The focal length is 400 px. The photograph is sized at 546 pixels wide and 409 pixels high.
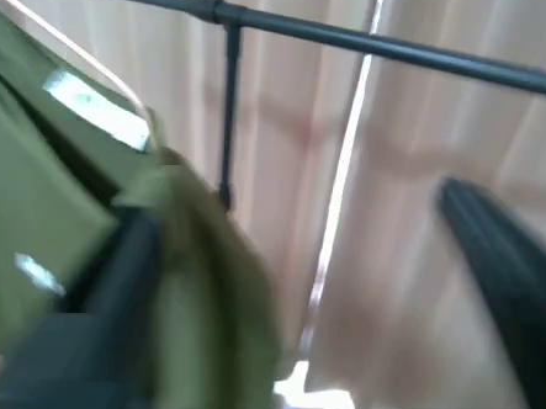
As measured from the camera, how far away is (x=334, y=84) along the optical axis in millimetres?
690

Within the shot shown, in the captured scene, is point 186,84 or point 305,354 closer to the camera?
point 186,84

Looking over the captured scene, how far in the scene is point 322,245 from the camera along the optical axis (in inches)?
35.62

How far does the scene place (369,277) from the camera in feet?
2.900

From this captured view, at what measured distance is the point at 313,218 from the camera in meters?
0.876

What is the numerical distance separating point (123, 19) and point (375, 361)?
3.271ft

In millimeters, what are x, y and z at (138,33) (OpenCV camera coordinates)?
(-280, -356, 839)

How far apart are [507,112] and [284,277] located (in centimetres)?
63.4

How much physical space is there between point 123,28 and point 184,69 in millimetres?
164

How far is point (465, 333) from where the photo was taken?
33.17 inches

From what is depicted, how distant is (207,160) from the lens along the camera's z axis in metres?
0.961

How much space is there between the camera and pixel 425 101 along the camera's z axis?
2.092 ft

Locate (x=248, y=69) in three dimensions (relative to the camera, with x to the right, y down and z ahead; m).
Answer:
(-0.046, -0.254, 0.756)

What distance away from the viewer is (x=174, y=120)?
925 millimetres

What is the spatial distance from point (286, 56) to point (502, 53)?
0.330 m

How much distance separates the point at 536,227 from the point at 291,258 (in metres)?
0.515

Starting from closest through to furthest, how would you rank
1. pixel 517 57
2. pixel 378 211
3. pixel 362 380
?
pixel 517 57, pixel 378 211, pixel 362 380

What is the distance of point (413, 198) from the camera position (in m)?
0.734

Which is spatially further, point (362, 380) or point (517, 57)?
point (362, 380)

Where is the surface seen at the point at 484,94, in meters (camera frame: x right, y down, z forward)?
(0.315, -0.163, 0.586)

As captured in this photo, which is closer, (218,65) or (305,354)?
(218,65)

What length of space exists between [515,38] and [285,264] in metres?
0.665

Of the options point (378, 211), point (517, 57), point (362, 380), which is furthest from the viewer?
point (362, 380)
